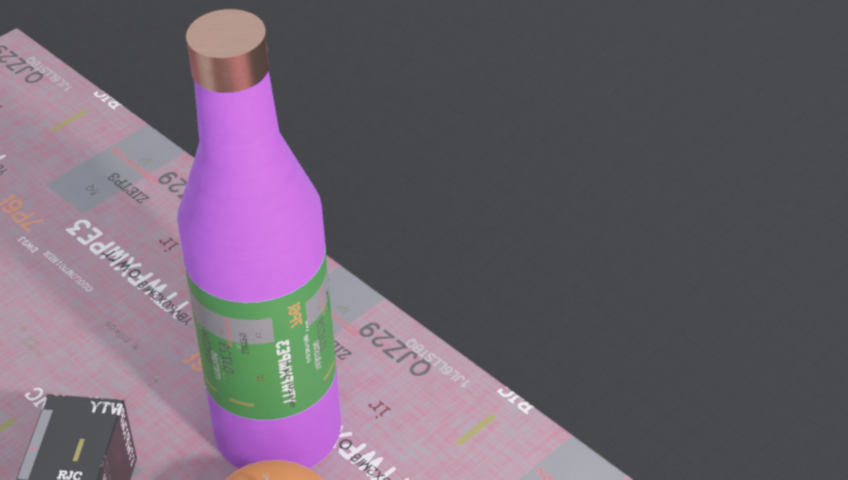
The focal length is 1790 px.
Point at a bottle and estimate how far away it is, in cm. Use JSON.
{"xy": [255, 259], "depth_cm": 72.2}
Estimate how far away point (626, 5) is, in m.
2.368
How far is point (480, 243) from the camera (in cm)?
205.3
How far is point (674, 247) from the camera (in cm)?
203.9
